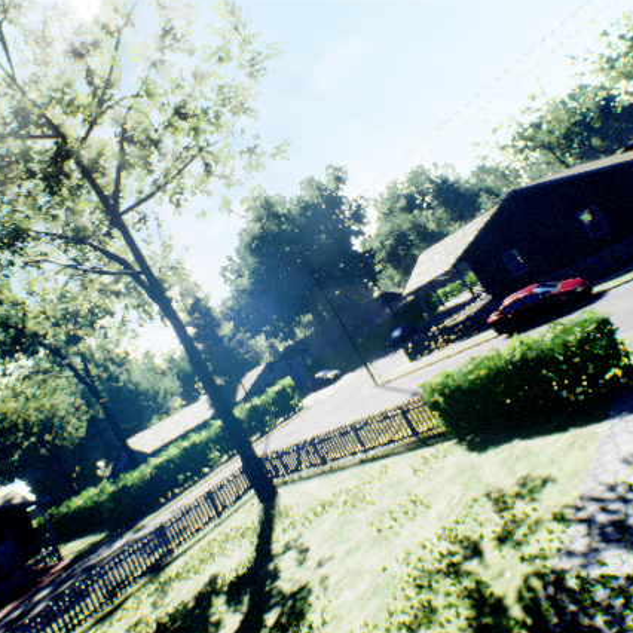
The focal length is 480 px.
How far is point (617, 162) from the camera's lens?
998 inches

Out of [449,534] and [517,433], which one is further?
[517,433]

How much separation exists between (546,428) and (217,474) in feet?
90.9

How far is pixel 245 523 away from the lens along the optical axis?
725 inches

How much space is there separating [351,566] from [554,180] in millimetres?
24854

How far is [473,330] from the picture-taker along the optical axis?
3139 centimetres

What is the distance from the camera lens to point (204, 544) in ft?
62.4

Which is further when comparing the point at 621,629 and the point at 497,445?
the point at 497,445

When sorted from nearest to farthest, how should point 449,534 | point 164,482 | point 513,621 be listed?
point 513,621, point 449,534, point 164,482

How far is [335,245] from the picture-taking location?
73.2 m

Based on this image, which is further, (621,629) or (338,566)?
(338,566)

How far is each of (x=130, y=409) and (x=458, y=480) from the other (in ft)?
246

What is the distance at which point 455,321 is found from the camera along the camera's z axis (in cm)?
3483

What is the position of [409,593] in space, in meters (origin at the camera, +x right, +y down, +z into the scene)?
(1.53, 4.61, 8.85)

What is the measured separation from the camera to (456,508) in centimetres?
1078

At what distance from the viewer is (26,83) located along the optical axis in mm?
14149

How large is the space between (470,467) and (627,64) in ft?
251

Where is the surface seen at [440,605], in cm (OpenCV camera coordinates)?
(187, 437, 811)

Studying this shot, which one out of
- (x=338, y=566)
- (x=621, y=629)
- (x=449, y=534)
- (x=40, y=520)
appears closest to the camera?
(x=621, y=629)

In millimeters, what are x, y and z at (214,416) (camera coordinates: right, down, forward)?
(-12312, 11570, 58012)

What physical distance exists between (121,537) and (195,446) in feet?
29.7

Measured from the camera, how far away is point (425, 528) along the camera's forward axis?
10.7 meters

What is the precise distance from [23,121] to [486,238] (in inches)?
1060
